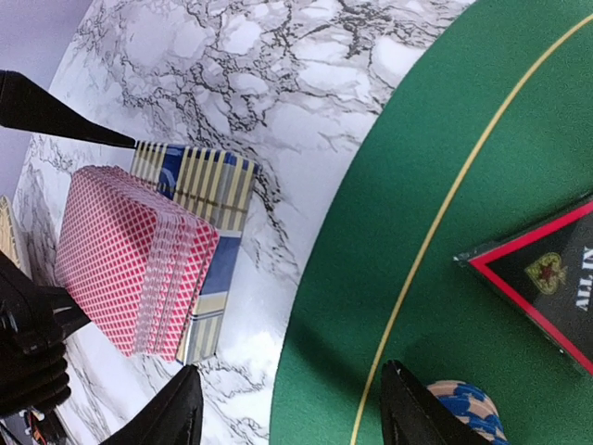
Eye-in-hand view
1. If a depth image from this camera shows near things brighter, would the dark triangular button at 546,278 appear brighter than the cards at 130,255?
yes
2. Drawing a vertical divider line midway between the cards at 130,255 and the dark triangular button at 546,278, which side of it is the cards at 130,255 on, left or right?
left
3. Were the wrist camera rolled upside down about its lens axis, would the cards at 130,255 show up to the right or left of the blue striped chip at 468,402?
right
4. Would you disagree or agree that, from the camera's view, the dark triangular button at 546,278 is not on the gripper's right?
disagree
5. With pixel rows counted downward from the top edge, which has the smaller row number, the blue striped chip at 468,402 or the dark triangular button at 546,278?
the dark triangular button
